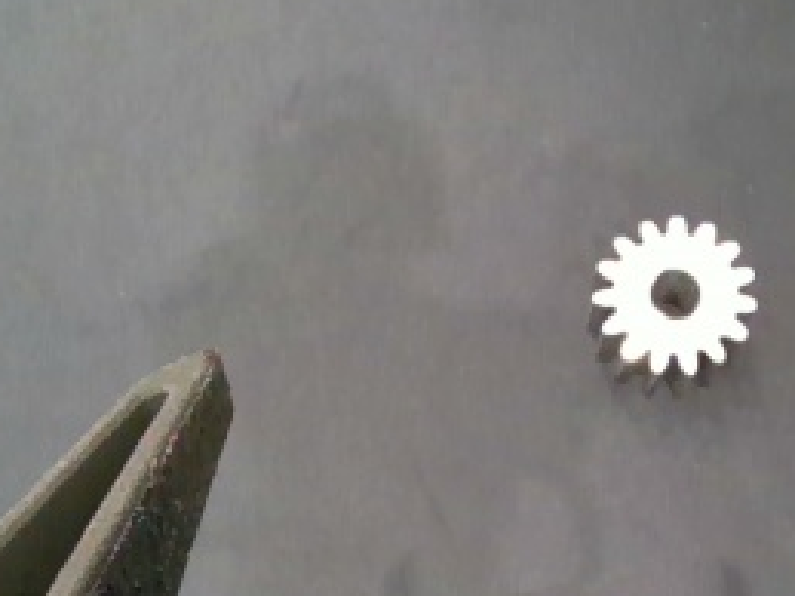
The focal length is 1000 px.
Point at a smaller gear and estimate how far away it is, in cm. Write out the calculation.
Pixel: (670, 305)
Endpoints: (675, 219), (675, 388)
Apparent span = 388 - 219 = 169 px
Real span ≈ 5.6 cm
Distance = focal length * real span / apparent span = 1000 * 5.6 / 169 = 33.1 cm
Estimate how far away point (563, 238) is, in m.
0.342
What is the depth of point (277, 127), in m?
0.347
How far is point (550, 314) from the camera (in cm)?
33.8
